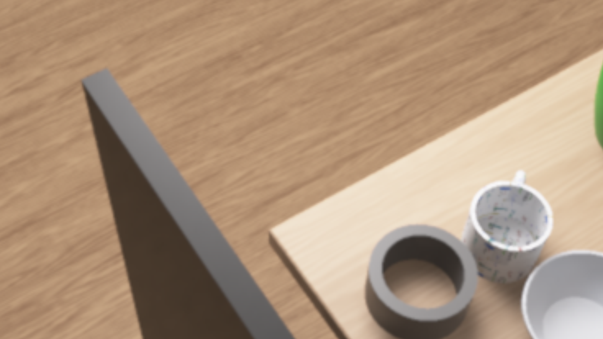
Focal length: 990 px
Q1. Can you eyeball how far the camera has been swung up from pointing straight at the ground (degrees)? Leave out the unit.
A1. 34

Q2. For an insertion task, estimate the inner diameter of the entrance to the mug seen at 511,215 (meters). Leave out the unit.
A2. 0.069

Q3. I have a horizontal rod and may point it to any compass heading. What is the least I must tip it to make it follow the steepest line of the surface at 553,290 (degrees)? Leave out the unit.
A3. 47

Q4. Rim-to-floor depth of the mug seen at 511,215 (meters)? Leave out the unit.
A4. 0.057

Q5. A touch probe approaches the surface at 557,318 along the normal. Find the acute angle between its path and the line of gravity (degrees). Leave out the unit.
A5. 0

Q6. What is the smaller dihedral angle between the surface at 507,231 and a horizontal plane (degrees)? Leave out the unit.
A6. 0

